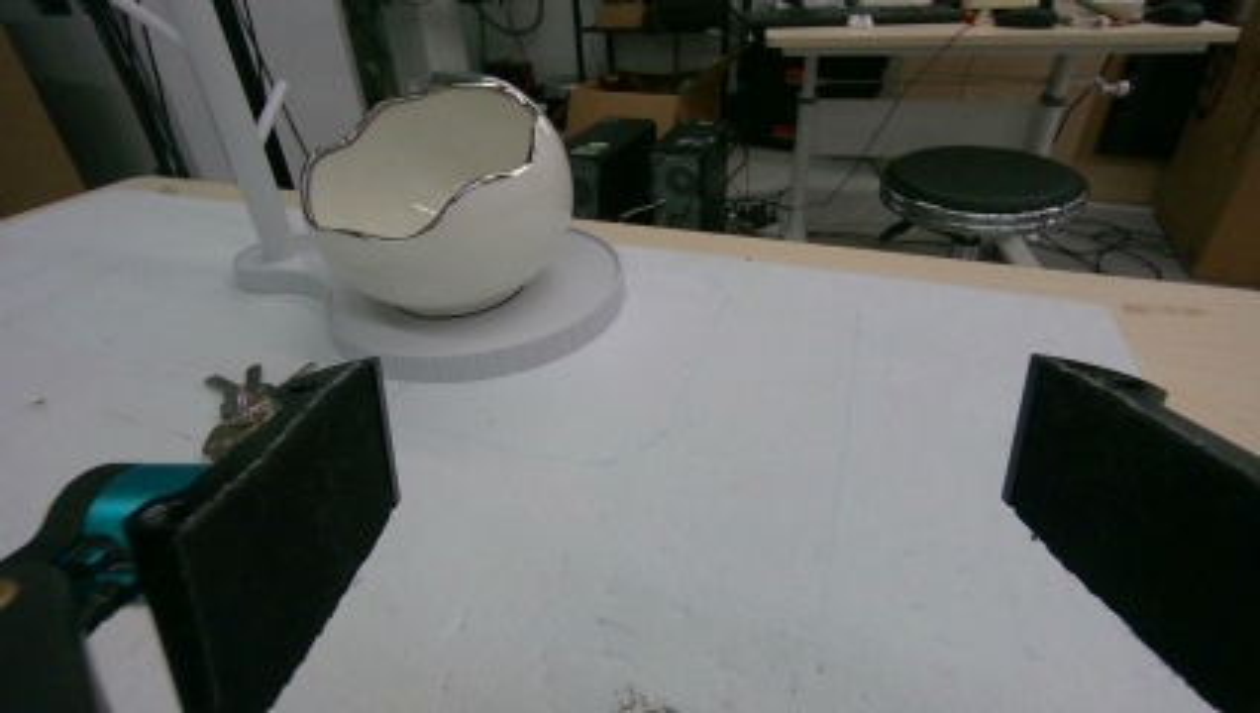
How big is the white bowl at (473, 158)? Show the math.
Real size ≈ 12.3 cm
Edge pixels: (344, 277), (547, 122)
Size in the image = √((547 − 344)² + (277 − 122)²) = 255 px
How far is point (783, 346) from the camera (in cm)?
32.8
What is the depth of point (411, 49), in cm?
207.7
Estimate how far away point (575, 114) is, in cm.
256.0
